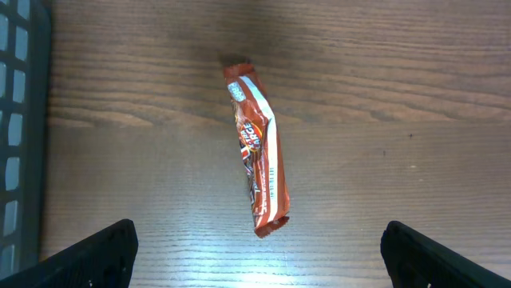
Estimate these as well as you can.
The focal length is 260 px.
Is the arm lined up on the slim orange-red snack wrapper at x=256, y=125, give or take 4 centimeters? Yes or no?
Yes.
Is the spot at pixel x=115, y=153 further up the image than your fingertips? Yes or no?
Yes.
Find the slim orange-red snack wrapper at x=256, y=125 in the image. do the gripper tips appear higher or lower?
Lower.
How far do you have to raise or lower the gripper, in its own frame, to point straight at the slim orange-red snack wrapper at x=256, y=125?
Down: 0.9 inches.
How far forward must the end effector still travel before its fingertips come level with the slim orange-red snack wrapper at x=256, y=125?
Approximately 6.7 inches.
